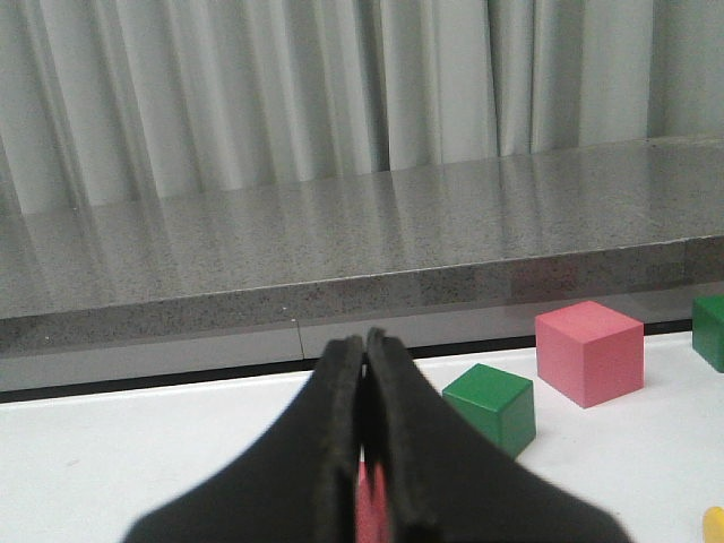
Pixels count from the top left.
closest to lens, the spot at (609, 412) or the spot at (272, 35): the spot at (609, 412)
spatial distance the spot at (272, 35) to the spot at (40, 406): 77.0 centimetres
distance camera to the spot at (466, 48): 105.4 centimetres
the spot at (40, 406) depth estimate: 58.3 centimetres
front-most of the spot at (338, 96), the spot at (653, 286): the spot at (653, 286)
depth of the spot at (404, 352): 11.4 centimetres
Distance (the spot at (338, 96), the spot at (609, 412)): 84.1 centimetres
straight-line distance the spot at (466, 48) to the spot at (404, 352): 103.7 centimetres
